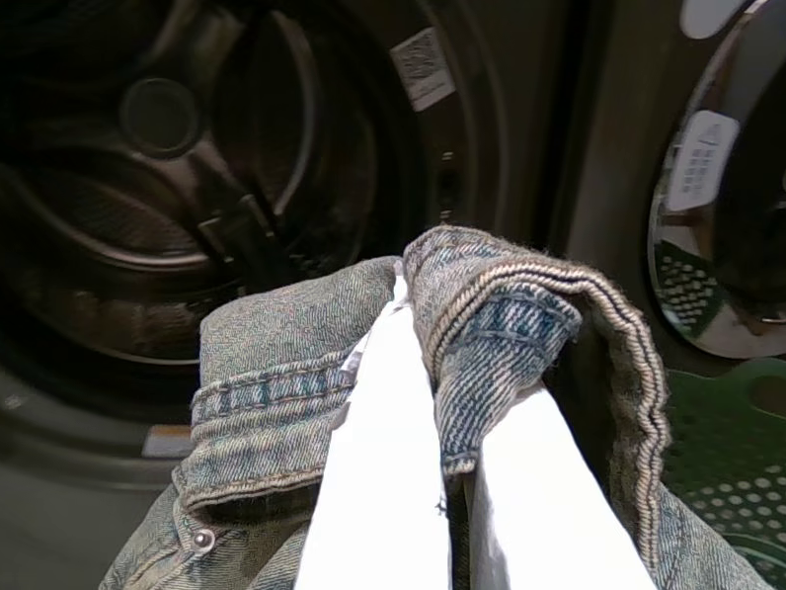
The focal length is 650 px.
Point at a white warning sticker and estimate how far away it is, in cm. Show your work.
Location: (421, 64)
Endpoints: (402, 79), (445, 60)
Apparent span = sqrt((445 - 402)^2 + (79 - 60)^2) = 47 px
True span: about 4.1 cm
Distance from the camera = focal length * true span / apparent span = 650 * 4.1 / 47 = 56.7 cm
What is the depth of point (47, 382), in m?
0.620
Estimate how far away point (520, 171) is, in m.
0.626
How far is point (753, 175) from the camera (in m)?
0.671
